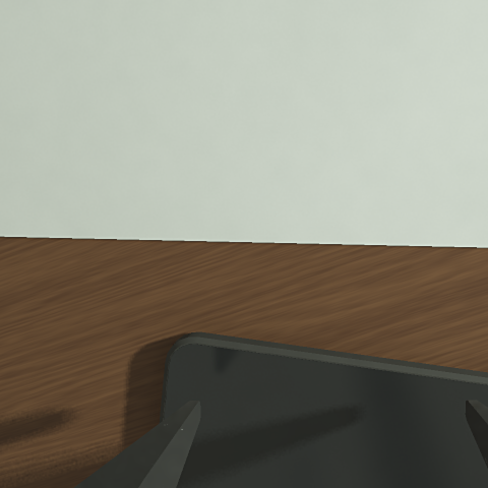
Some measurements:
Horizontally speaking, is the surface at <382, 463> right of the tool tip? Write 1 for yes and 0 for no.
=> 1
which direction should the robot hand go, and how much, to face the phone straight on
Give it in m. Digits only. Use signs: + is left and up.
=> -0.009, -0.012
Robot, is the surface at <62, 266> under 0.044 m from your finger tips? Write 1 for yes and 0 for no.
=> 0
on the wrist cam picture how far up or down is the surface at <382, 463> from where the fingers aim
Give it in m. Digits only. Use signs: + is up.
=> -0.029
How far must the end effector move forward until its tips are level with the phone (m)? Digits only.
=> 0.016
